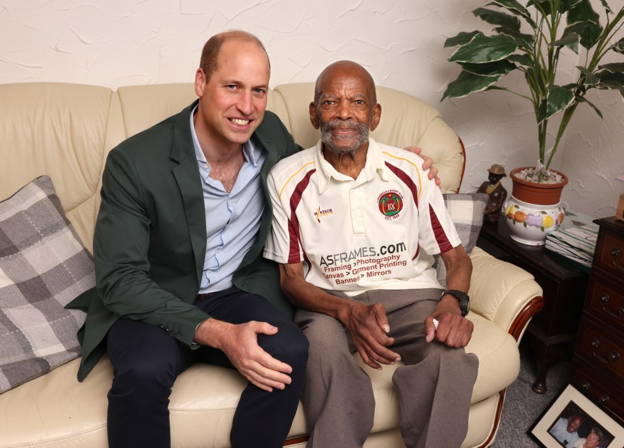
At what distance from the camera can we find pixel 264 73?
1590mm

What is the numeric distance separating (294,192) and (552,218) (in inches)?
43.7

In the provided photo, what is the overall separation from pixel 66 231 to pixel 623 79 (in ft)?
6.40

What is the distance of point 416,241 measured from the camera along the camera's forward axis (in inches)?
70.9

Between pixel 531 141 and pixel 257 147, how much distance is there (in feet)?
5.44

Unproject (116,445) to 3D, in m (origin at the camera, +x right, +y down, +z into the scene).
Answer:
(-0.46, 0.52, 1.37)

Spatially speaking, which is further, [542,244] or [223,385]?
[542,244]

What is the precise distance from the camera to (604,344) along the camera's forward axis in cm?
197

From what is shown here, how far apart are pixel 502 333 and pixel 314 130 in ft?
3.15

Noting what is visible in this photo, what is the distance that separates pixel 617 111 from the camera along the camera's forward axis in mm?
2484

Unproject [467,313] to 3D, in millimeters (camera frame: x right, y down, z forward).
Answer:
(480, 277, 1775)

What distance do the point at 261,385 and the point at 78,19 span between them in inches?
57.8

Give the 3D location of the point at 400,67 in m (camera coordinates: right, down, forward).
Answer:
(0.39, -0.69, 2.54)

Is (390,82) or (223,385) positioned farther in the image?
(390,82)

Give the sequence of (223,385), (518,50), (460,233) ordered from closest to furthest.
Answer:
(223,385) → (460,233) → (518,50)

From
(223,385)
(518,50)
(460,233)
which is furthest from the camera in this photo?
(518,50)

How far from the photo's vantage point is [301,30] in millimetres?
2328

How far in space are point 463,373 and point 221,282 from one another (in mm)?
735

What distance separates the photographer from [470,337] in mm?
1620

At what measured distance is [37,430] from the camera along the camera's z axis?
1.38m

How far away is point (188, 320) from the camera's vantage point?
147cm

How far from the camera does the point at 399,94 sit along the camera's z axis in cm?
227
